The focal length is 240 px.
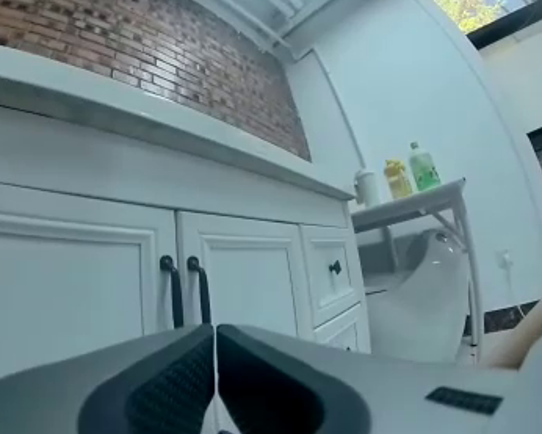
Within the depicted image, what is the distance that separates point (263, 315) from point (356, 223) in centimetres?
83.0

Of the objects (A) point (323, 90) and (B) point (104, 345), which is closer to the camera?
(B) point (104, 345)

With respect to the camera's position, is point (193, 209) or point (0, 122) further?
point (193, 209)

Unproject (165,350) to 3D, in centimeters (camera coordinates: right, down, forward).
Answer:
(-3.8, 5.2, 7.7)

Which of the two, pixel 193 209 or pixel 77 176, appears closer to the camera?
pixel 77 176

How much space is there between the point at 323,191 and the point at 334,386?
0.622m

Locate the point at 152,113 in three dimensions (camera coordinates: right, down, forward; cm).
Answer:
(-14.2, -13.0, 25.2)

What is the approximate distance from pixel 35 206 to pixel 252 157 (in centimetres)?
32.9

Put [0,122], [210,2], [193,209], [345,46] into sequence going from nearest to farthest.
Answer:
[0,122] → [193,209] → [210,2] → [345,46]

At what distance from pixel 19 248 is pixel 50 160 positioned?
0.100 meters

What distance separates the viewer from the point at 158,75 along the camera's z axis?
92.5 cm

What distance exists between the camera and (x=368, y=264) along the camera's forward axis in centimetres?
152.4

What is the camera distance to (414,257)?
1113mm

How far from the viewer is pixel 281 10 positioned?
6.189 ft

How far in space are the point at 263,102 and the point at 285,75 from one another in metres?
0.804

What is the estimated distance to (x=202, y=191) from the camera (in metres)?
0.342

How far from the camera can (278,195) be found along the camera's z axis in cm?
49.6

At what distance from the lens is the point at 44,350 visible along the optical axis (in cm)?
14.2

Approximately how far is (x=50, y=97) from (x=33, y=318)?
0.231 metres

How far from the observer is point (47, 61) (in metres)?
0.150

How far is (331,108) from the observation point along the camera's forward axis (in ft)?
6.272

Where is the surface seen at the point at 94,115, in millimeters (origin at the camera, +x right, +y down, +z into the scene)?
(-198, -119, 209)

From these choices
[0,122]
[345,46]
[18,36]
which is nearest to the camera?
[0,122]
